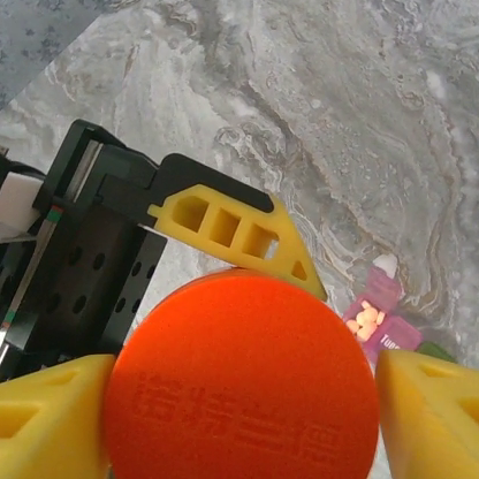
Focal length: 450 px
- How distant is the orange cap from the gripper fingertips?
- 1.3 cm
